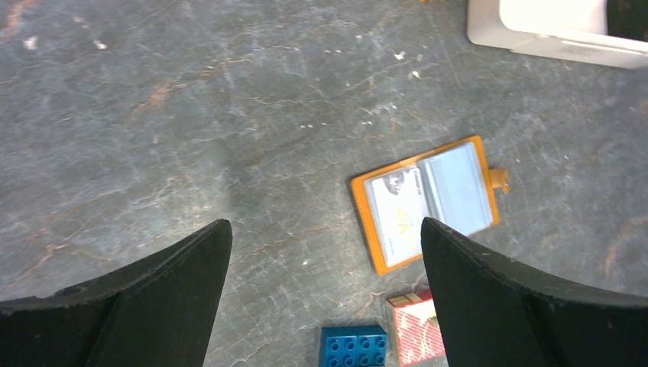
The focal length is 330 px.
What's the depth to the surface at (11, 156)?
25.7 centimetres
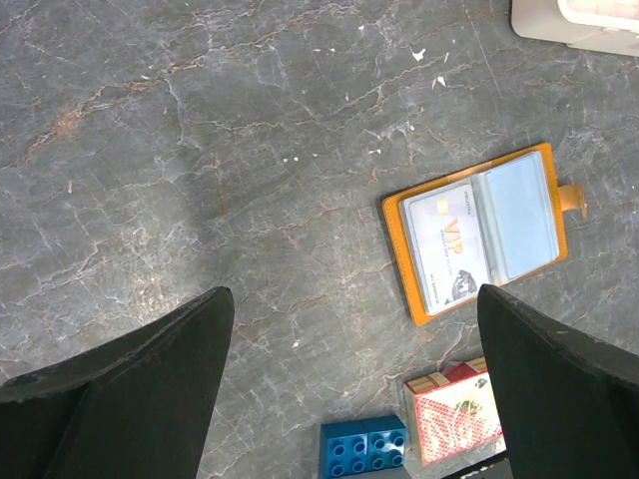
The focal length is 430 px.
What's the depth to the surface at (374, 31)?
29.7 centimetres
